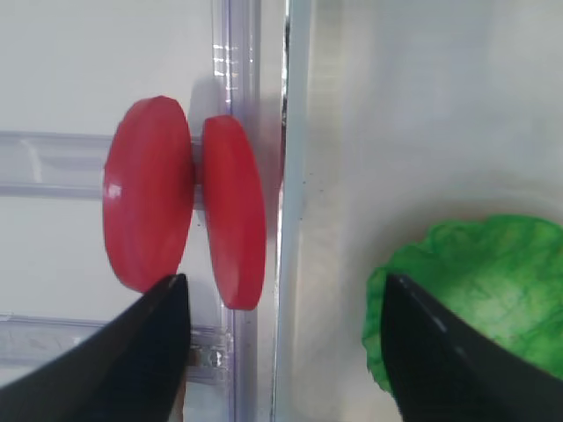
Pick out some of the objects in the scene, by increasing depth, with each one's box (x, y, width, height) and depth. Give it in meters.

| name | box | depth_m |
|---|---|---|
| red tomato slice | [202, 116, 64, 193] | 0.152 |
| red tomato slice | [103, 97, 91, 195] | 0.155 |
| green lettuce leaf | [362, 215, 201, 177] | 0.209 |
| clear plastic divider tray | [0, 0, 284, 422] | 0.212 |

